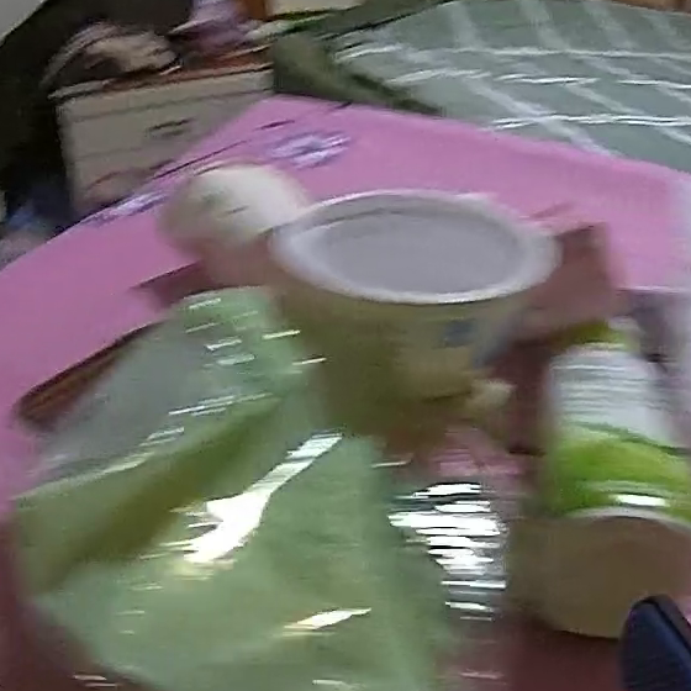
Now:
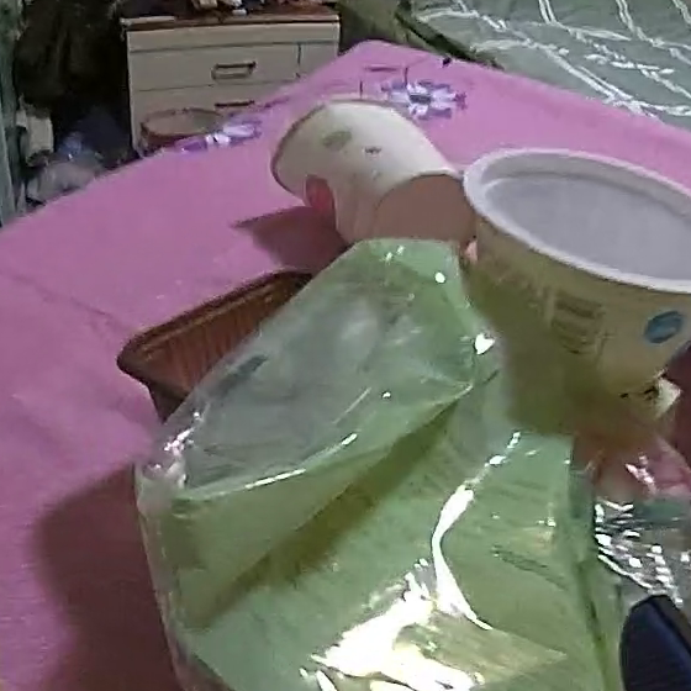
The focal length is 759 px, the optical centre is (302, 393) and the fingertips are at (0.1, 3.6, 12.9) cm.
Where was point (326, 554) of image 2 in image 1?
[152, 537]
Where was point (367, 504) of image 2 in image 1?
[186, 498]
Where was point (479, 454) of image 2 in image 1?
[285, 455]
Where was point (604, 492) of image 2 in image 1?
[414, 478]
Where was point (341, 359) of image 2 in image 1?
[167, 390]
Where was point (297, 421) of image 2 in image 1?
[124, 438]
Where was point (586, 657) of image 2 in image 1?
[384, 612]
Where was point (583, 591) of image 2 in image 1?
[379, 560]
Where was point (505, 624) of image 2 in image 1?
[308, 588]
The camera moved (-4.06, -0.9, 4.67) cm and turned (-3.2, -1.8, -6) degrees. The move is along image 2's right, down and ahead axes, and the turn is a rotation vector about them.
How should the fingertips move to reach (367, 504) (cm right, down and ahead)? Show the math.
Same point in image 1: (186, 498)
Lens distortion: small
Without the rotation = (186, 498) rotated by (3.2, 1.8, 6) degrees = (203, 443)
Shift in x = 203 - 367 = -164 px
Pixels from centre = 203 - 302 = -99 px
Depth = (focal length * move right - pixels from centre * move ahead) / shift = (759 * (-4.06) - (-99) * 4.67) / (-164) = (-3081.54 - (-462.33)) / (-164) = -2619.21 / (-164) = 16.0 cm
Right of the camera = (x - centre x) * depth / focal length = (367 - 302) * 16.0 / 759 = 1.4 cm
Down from the camera = (y - centre y) * depth / focal length = (504 - 393) * 16.0 / 759 = 2.3 cm
Offset = (right, down, depth) - fingertips = (1.4, 2.3, 16.0) - (0.1, 3.6, 12.9) = (1.3, -1.3, 3.1) cm
Between the fingers? no
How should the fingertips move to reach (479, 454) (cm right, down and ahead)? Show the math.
Same point in image 1: (285, 455)
Lens distortion: small
Without the rotation = (285, 455) rotated by (3.2, 1.8, 6) degrees = (305, 412)
Shift in x = 305 - 479 = -174 px
Pixels from centre = 305 - 302 = 3 px
Depth = (focal length * move right - pixels from centre * move ahead) / shift = (759 * (-4.06) - 3 * 4.67) / (-174) = (-3081.54 - 14.01) / (-174) = -3095.55 / (-174) = 17.8 cm
Right of the camera = (x - centre x) * depth / focal length = (479 - 302) * 17.8 / 759 = 4.2 cm
Down from the camera = (y - centre y) * depth / focal length = (454 - 393) * 17.8 / 759 = 1.4 cm
Offset = (right, down, depth) - fingertips = (4.2, 1.4, 17.8) - (0.1, 3.6, 12.9) = (4.1, -2.2, 4.9) cm
Between the fingers? no
